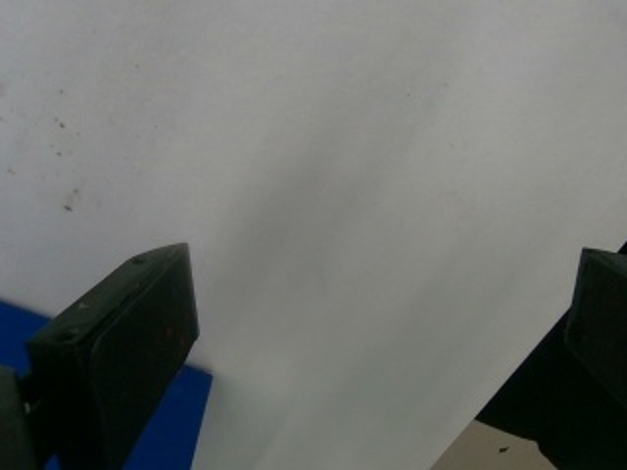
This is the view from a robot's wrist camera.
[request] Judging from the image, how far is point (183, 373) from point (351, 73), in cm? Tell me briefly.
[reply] Point (183, 373) and point (351, 73) are 15.7 cm apart.
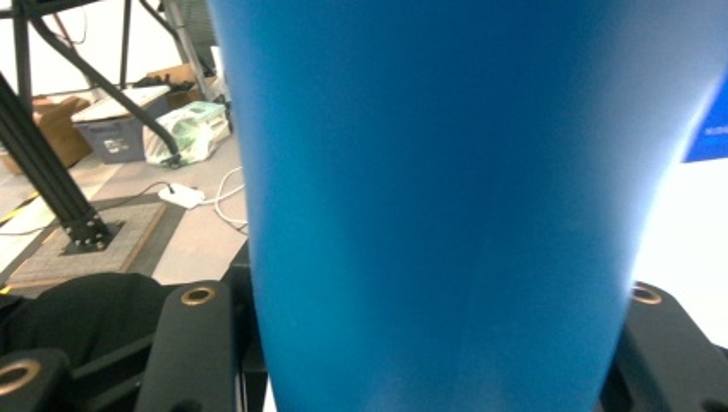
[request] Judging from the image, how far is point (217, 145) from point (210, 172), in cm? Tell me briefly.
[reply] Point (217, 145) and point (210, 172) are 37.4 cm apart.
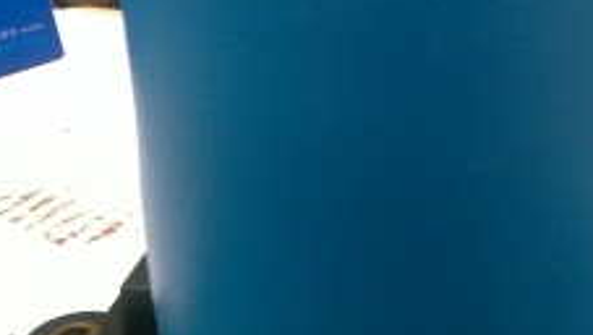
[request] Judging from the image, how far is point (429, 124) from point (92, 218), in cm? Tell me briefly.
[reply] Point (429, 124) and point (92, 218) are 25.5 cm apart.
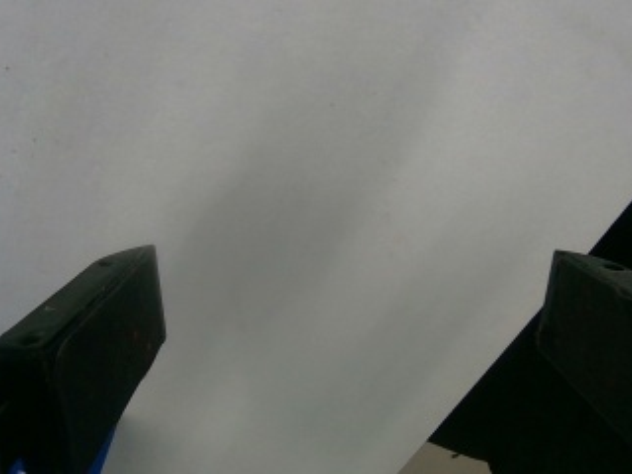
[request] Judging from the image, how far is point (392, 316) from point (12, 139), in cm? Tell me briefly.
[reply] Point (392, 316) and point (12, 139) are 16.8 cm apart.
